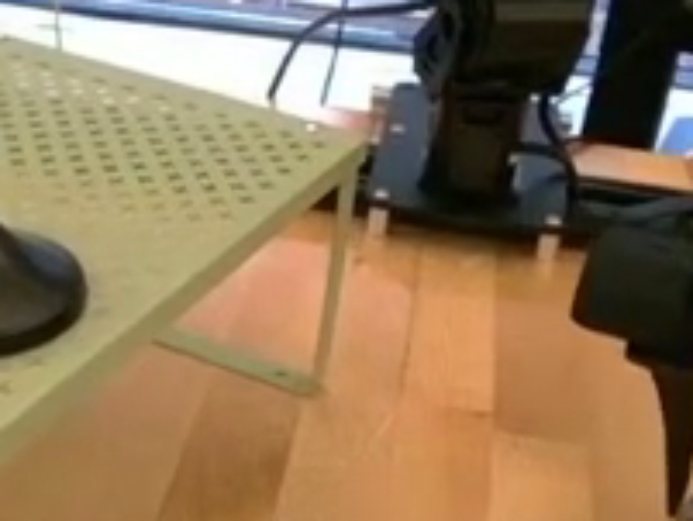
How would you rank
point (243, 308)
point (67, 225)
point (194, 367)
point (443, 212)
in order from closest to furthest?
point (67, 225) → point (194, 367) → point (243, 308) → point (443, 212)

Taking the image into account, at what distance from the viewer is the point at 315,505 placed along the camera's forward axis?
488 millimetres

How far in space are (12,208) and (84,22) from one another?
315.8cm

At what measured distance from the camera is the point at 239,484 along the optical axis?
0.50 m

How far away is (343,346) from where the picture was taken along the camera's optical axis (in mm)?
603

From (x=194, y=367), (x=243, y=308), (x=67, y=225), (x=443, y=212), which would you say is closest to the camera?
(x=67, y=225)

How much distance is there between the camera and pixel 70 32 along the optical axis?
129.36 inches

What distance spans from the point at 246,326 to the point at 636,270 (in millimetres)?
257

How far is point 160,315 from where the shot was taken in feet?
1.20

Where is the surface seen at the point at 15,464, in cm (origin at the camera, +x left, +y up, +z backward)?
(14.9, -9.2, -49.0)

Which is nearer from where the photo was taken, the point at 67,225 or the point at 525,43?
the point at 67,225

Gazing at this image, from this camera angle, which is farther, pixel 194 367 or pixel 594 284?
pixel 194 367

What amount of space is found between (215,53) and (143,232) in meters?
2.99

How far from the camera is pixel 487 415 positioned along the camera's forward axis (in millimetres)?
564

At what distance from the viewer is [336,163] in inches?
18.65

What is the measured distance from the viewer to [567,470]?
1.744ft

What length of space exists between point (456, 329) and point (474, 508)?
0.15 m

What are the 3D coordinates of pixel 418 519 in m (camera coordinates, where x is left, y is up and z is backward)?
(-0.032, -0.115, -0.489)

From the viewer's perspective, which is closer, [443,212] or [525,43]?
[525,43]

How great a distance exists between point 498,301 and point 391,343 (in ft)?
0.28

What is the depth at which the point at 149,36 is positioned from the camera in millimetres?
3395

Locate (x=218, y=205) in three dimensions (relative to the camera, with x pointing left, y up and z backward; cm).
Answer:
(4.9, 2.0, -42.7)

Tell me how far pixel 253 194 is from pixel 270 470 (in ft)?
0.46
